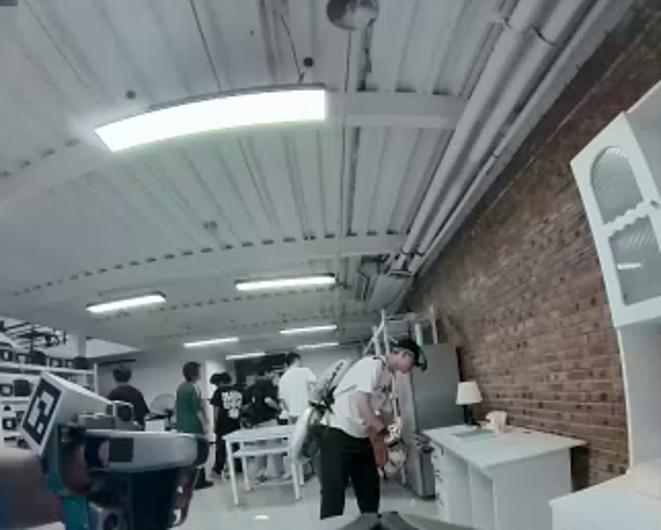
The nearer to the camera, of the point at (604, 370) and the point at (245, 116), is the point at (604, 370).
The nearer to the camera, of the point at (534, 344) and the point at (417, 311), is the point at (534, 344).
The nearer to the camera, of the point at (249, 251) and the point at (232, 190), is the point at (232, 190).
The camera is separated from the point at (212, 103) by 4.9ft.
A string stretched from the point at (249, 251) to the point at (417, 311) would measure 7.6ft.
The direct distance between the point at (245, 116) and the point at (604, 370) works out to 6.9ft.
